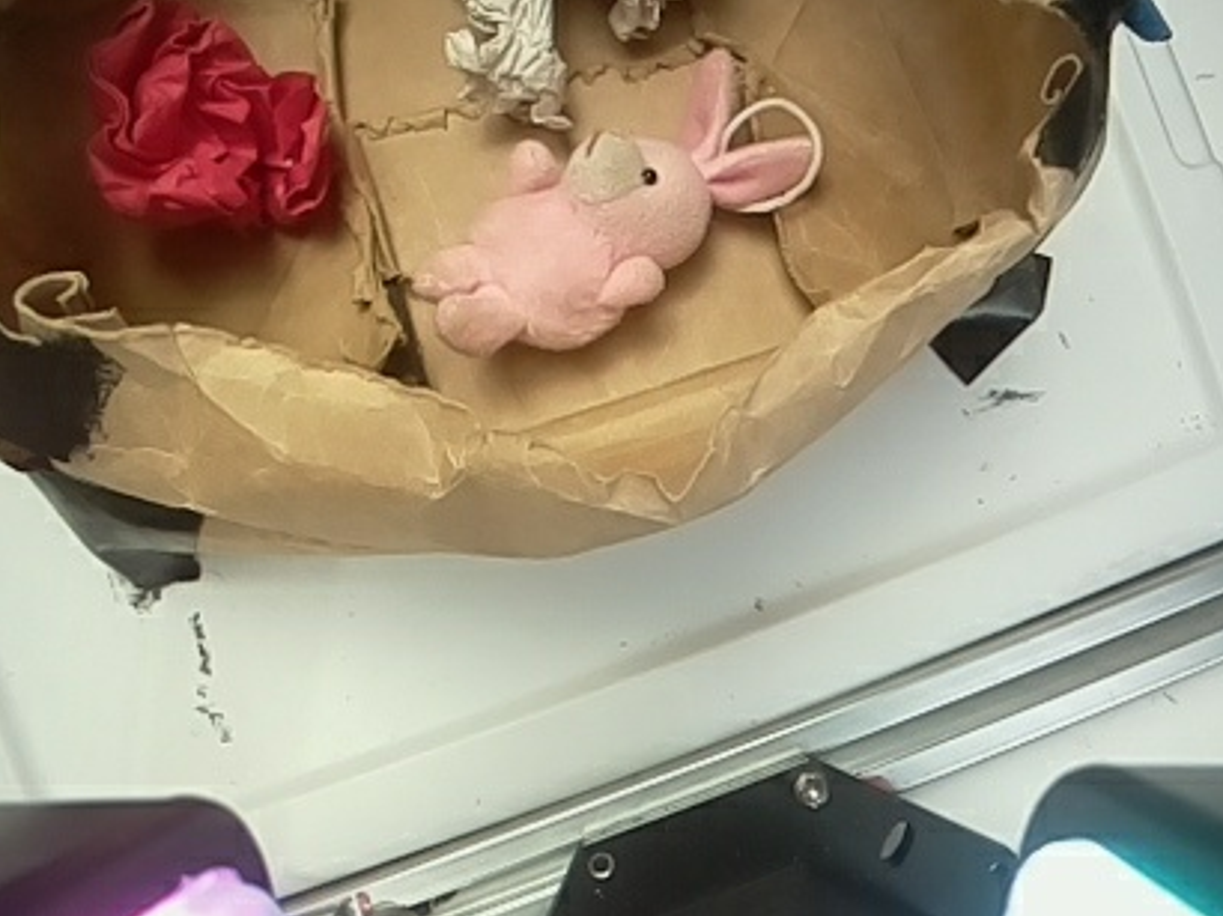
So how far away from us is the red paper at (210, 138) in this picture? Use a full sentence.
The red paper at (210, 138) appears at a camera distance of 241mm.

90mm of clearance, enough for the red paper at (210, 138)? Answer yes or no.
Yes.

